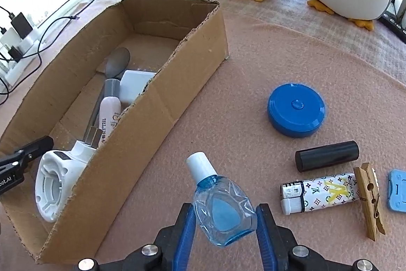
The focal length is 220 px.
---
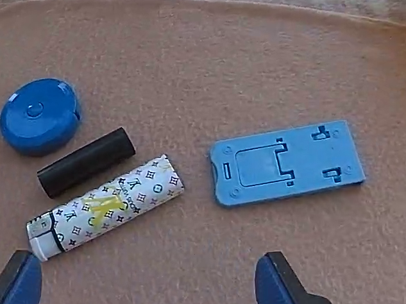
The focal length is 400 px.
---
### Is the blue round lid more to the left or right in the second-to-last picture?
Right

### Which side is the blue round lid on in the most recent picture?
Left

